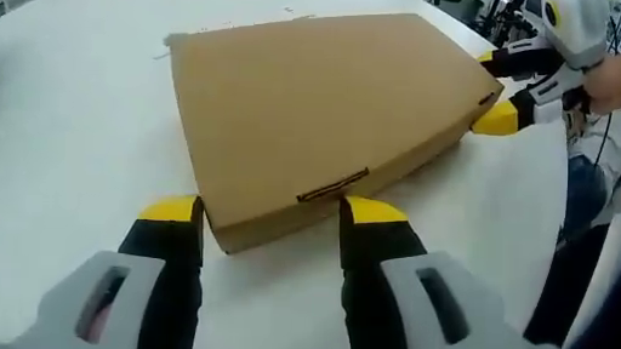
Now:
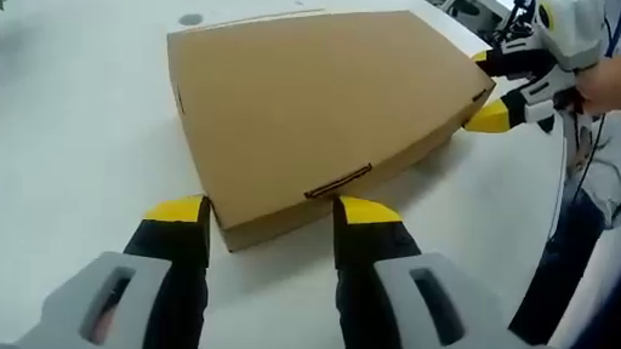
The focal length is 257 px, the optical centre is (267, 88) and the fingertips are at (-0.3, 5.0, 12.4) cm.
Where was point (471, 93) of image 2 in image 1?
[477, 97]
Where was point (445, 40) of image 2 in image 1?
[451, 42]
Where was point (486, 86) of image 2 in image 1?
[494, 89]
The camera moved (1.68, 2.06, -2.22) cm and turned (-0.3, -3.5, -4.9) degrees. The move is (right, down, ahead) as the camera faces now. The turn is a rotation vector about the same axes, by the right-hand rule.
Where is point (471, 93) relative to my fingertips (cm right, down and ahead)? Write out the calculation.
In image 1: (477, 97)
Lens distortion: too large to triangulate
Depth by eye ~ 17.4 cm
Right of the camera ~ 18.0 cm
Down from the camera ~ 0.5 cm
From the fingertips = (right, down, depth) - fingertips = (18.0, 0.5, 17.4) - (-0.3, 5.0, 12.4) = (18.3, -4.5, 5.0) cm
Is that point where the fingertips would close? no
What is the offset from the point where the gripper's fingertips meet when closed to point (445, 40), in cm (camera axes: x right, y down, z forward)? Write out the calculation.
In image 1: (451, 42)
Lens distortion: too large to triangulate
Depth by eye ~ 23.8 cm
Right of the camera ~ 20.3 cm
Down from the camera ~ -5.4 cm
From the fingertips = (right, down, depth) - fingertips = (20.3, -5.4, 23.8) - (-0.3, 5.0, 12.4) = (20.6, -10.4, 11.4) cm
Is that point where the fingertips would close? no
